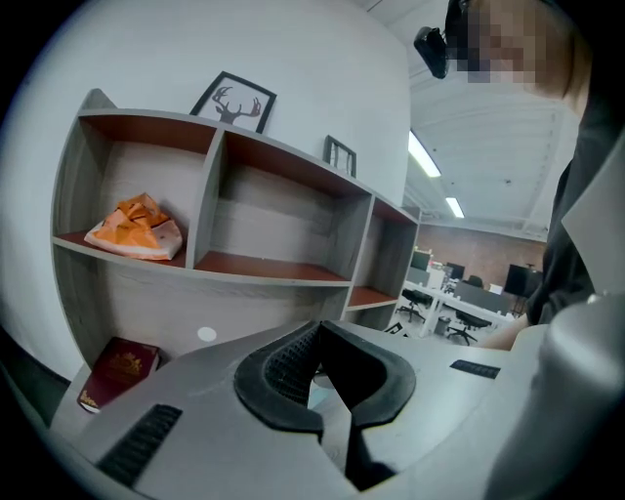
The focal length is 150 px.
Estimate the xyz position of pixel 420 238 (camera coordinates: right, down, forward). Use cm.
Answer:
(343.3, -37.1, 429.1)

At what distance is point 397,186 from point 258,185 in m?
0.56

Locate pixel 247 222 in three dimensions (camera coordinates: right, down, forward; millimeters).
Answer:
(-157, -64, 316)

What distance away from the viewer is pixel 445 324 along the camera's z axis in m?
2.02

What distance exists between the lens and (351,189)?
0.32 metres

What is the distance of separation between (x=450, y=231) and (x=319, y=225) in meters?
5.02

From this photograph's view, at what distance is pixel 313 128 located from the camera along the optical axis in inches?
13.41

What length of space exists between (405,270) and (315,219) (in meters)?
0.35

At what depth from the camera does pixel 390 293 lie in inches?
19.33

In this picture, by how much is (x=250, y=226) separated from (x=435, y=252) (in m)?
5.12

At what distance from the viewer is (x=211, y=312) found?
0.31m

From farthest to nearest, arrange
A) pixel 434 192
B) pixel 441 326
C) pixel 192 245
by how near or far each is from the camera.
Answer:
pixel 434 192, pixel 441 326, pixel 192 245

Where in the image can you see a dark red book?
(118,370)

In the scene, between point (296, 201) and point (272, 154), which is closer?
point (272, 154)

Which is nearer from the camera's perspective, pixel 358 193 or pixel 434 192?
pixel 358 193

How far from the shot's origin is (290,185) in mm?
345

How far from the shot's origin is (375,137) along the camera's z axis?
45.1cm

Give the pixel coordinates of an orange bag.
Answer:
(132, 228)

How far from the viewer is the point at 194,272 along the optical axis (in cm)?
17.5
